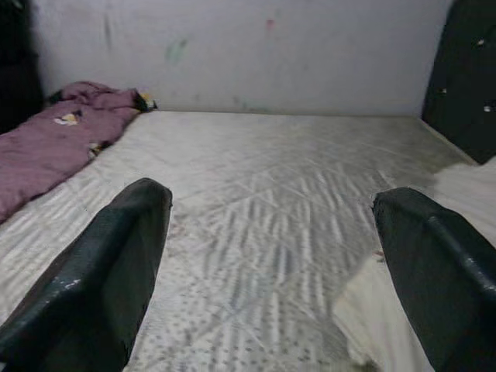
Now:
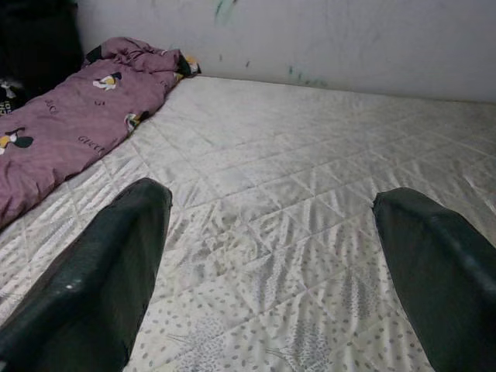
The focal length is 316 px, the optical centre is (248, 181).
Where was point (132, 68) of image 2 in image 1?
[91, 107]
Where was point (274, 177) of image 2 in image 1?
[220, 183]
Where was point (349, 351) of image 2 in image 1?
[275, 296]
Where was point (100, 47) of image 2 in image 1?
[61, 91]
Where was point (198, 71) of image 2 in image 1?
[154, 107]
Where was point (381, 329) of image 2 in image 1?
[301, 279]
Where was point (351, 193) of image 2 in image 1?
[285, 189]
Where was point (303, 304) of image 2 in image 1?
[241, 269]
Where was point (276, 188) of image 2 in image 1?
[221, 191]
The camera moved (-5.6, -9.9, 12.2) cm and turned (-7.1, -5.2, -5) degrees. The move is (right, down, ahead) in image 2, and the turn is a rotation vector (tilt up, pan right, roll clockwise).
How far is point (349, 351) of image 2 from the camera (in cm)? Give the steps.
Match in image 1: (275, 296)
Lens distortion: small
Without the rotation = (275, 296) rotated by (7.1, 5.2, 5) degrees = (294, 257)
Shift in y = 257 - 351 = -94 px
Pixels from centre = 257 - 181 = 76 px
Depth = (focal length * move down - pixels from centre * move ahead) / shift = (316 * (-9.9) - 76 * 12.2) / (-94) = (-3128.4 - 927.2) / (-94) = -4055.6 / (-94) = 43.1 cm
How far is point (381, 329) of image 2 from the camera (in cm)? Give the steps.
Match in image 1: (301, 279)
Lens distortion: small
Without the rotation = (301, 279) rotated by (7.1, 5.2, 5) degrees = (322, 244)
Shift in y = 244 - 329 = -85 px
Pixels from centre = 244 - 181 = 63 px
Depth = (focal length * move down - pixels from centre * move ahead) / shift = (316 * (-9.9) - 63 * 12.2) / (-85) = (-3128.4 - 768.6) / (-85) = -3897 / (-85) = 45.8 cm
